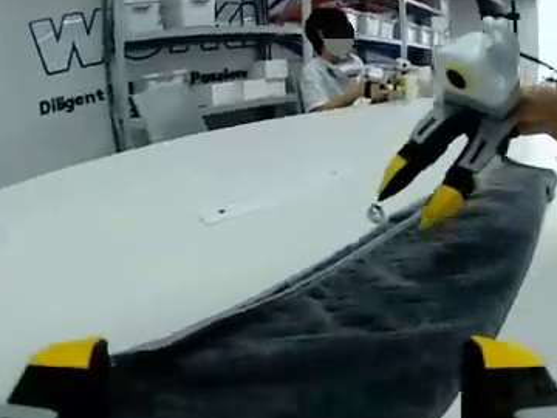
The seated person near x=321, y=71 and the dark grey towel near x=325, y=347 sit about 1781mm from each other.
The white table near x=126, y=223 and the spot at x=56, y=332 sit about 224mm from each other.
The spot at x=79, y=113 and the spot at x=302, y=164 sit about 2358mm from each other.
